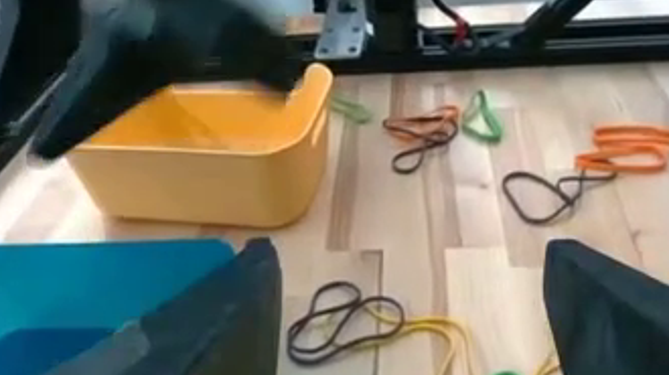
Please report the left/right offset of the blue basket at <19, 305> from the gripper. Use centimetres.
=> Probably 23.1 cm to the left.
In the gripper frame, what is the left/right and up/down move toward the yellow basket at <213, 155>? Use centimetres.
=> It's 11.0 cm to the left and 10.2 cm down in the gripper's frame.
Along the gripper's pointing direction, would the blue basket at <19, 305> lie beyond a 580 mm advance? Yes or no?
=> no
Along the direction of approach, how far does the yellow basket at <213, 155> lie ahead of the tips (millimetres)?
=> That'd be 330 mm.
